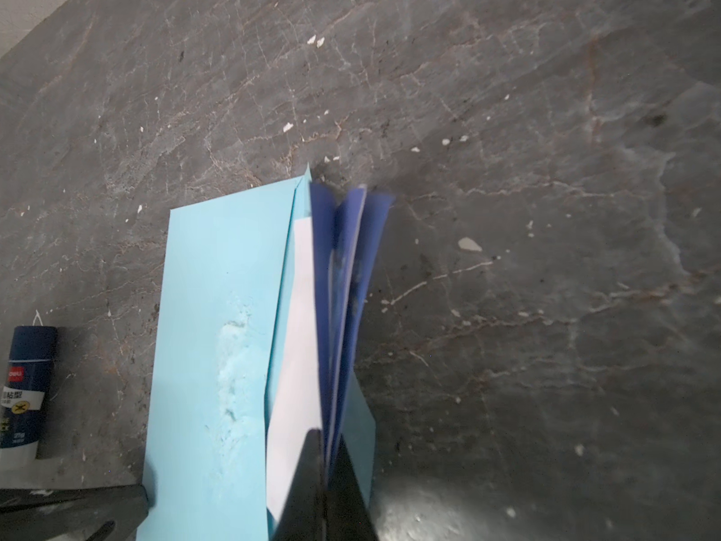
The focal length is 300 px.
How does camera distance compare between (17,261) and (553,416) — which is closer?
(553,416)

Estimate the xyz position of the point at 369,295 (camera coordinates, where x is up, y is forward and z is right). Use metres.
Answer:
(-0.011, 0.143, 0.003)

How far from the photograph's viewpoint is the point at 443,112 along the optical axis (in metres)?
0.147

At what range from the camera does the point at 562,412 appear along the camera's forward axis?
0.113 m

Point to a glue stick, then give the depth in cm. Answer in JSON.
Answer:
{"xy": [22, 398], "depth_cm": 20.2}

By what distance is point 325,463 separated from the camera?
2.98 inches

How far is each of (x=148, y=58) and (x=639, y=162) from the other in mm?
347

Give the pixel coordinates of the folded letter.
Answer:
(292, 350)

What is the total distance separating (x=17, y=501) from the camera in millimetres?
133

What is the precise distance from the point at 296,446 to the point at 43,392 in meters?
0.242

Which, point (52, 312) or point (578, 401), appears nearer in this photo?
point (578, 401)

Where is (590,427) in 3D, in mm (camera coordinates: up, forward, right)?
(-49, 110, 75)

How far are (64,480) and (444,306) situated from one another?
286mm

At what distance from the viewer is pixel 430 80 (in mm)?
152

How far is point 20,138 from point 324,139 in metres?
0.446

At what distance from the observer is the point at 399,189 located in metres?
0.148

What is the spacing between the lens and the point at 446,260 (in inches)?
5.30

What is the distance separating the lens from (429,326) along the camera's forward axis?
13.2 cm

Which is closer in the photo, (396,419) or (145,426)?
(396,419)
